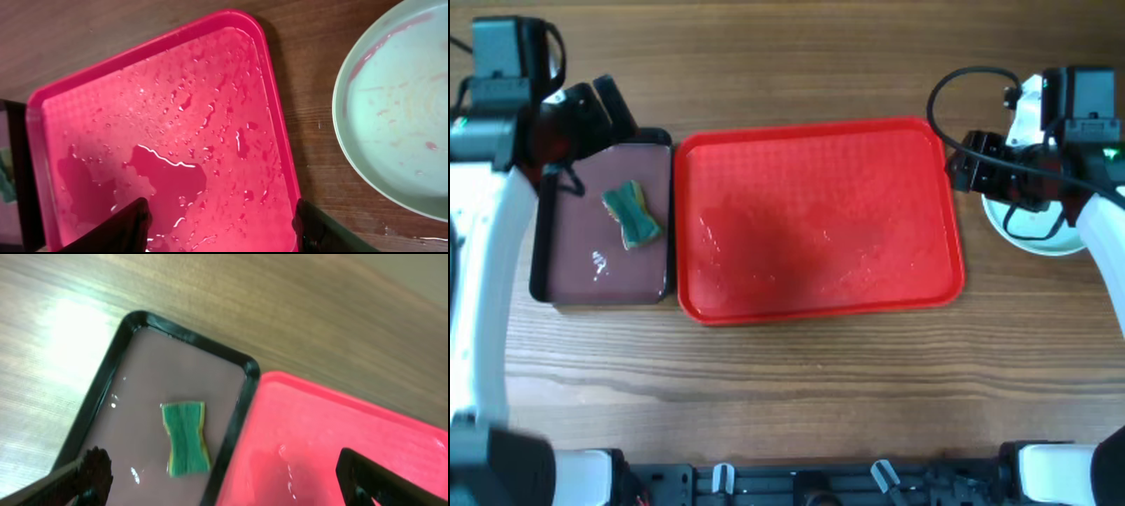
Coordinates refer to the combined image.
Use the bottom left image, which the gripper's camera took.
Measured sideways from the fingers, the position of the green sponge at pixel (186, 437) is 4.8 centimetres to the left.
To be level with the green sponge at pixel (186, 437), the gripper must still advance 15.4 centimetres.
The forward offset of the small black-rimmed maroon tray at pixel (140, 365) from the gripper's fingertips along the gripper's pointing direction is 21.3 centimetres.
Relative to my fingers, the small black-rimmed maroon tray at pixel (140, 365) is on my left.
